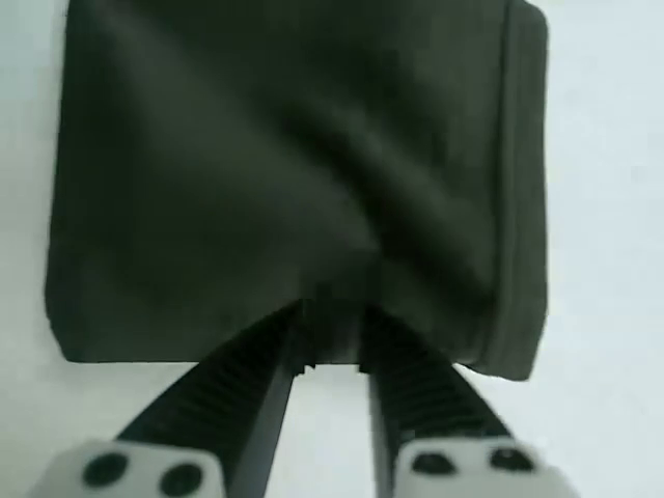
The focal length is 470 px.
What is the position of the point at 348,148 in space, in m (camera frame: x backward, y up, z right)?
(-0.176, 0.038, 0.002)

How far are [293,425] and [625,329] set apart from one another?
0.161 meters

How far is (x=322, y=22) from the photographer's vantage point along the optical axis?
18.0 cm

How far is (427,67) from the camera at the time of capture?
177 millimetres

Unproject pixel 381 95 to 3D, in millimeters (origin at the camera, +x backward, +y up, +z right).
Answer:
(-178, 58, 15)

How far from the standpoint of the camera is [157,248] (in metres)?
0.182

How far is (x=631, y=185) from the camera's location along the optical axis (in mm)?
219

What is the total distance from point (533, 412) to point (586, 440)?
0.030 metres

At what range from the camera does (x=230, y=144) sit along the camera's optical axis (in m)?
0.179

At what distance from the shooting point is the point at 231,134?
17.9 centimetres

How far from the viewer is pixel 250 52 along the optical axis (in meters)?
0.181

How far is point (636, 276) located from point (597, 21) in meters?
0.119

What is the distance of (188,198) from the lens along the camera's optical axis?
180mm

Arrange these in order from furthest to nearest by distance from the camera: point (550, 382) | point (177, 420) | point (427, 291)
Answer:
1. point (550, 382)
2. point (427, 291)
3. point (177, 420)

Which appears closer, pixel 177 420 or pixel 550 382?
pixel 177 420

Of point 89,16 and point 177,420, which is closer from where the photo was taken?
point 177,420

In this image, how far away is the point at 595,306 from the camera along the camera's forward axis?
0.220 metres

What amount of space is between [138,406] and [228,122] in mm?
125

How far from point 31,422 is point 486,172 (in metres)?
0.212

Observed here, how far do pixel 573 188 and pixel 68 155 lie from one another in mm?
216

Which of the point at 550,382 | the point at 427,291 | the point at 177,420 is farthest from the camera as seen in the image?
the point at 550,382

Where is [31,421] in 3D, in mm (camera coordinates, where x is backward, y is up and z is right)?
(-196, -72, -130)

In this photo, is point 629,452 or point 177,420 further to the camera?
point 629,452
